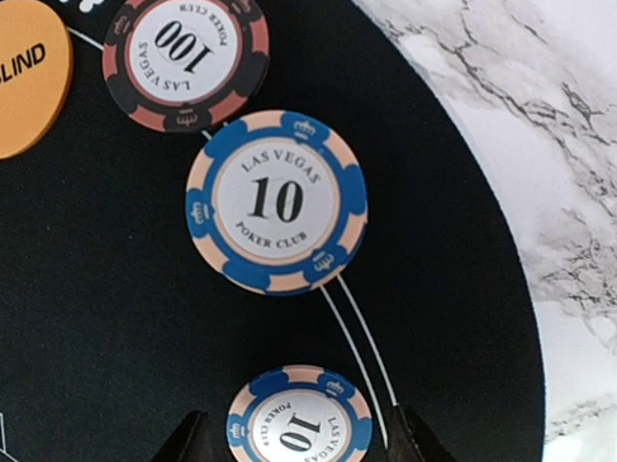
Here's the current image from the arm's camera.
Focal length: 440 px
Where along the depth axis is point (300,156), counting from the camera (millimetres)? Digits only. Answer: 94
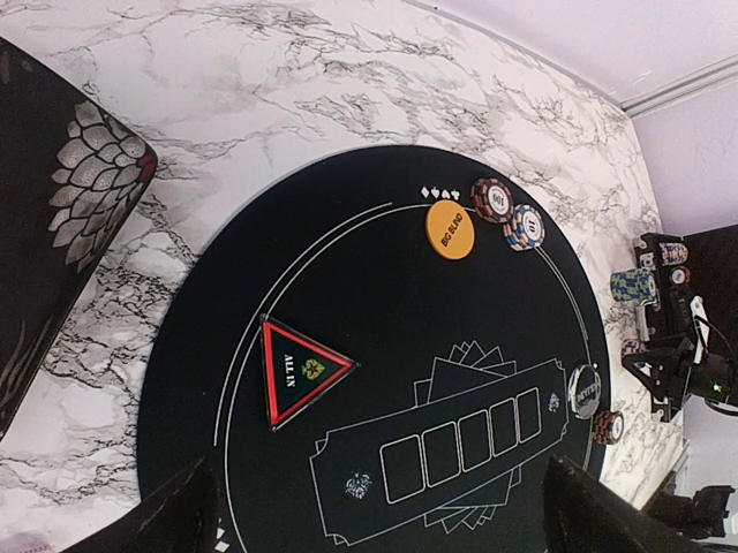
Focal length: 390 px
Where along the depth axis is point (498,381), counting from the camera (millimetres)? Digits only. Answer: 311
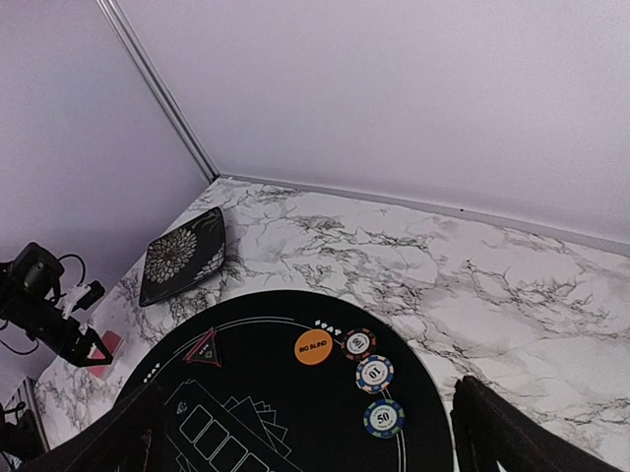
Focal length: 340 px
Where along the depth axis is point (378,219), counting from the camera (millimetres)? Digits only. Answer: 520
